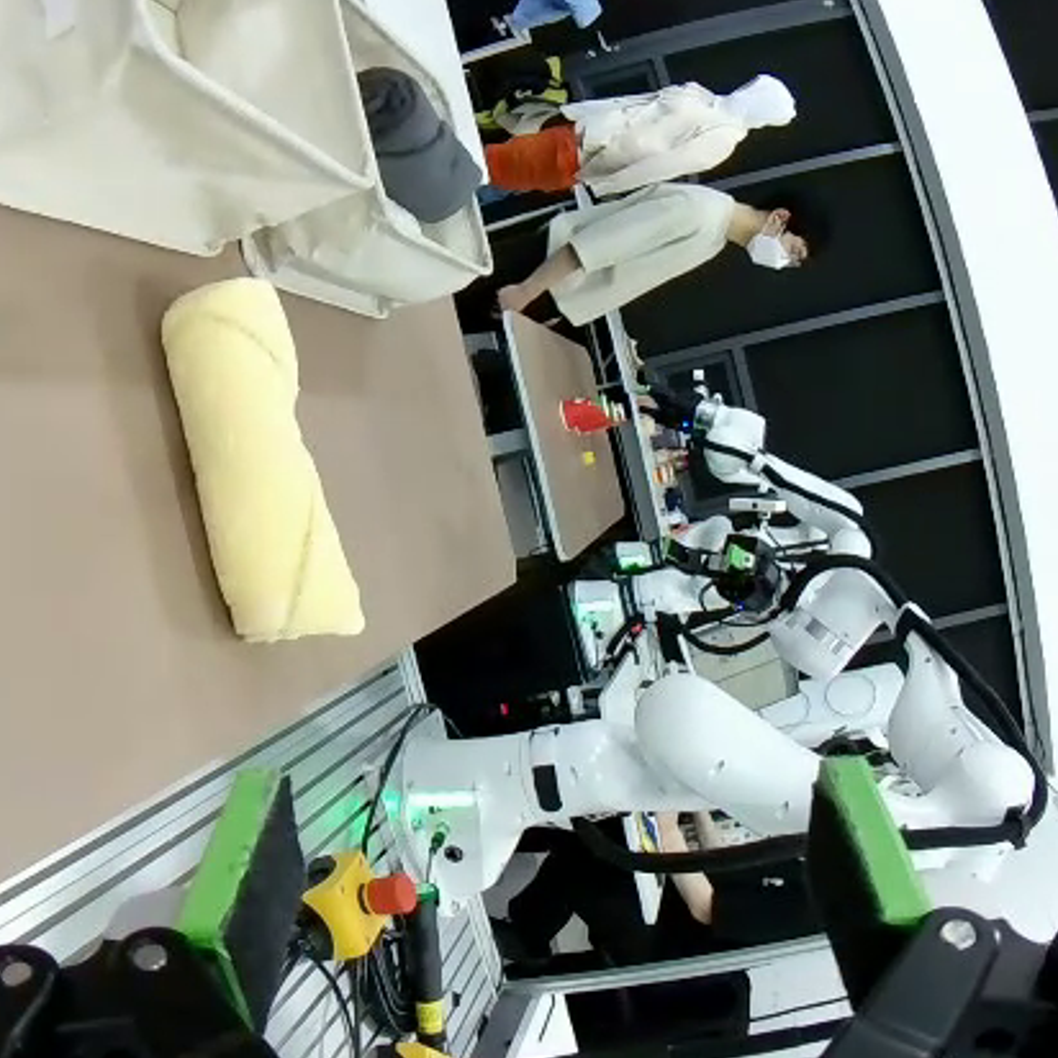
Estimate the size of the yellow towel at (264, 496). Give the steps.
Physical size ≈ 20.9 cm
Edges: (209, 285), (301, 636)
Size in the image = √((301 - 209)² + (636 - 285)²) = 363 px
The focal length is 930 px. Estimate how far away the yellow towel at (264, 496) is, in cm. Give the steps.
Depth = focal length × physical size / size in the image = 930 × 20.9 / 363 = 53.5 cm
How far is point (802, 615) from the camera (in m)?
1.19
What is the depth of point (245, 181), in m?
0.50
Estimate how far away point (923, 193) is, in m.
4.43
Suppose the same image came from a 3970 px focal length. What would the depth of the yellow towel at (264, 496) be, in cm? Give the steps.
Depth = focal length × physical size / size in the image = 3970 × 20.9 / 363 = 228.6 cm
